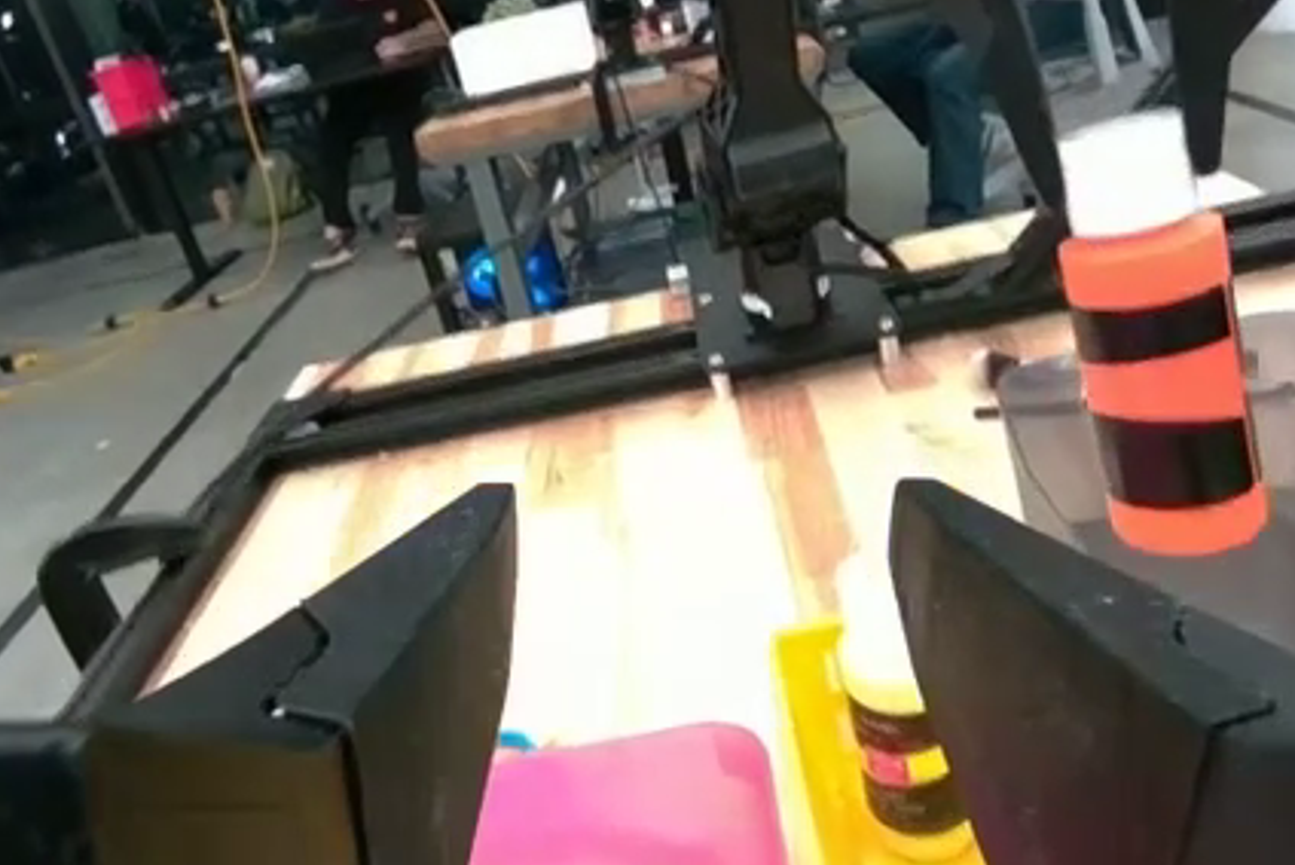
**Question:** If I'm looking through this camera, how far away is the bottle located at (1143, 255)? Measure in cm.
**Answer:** around 21.1 cm

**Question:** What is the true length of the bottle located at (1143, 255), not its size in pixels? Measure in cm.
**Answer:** around 10.3 cm

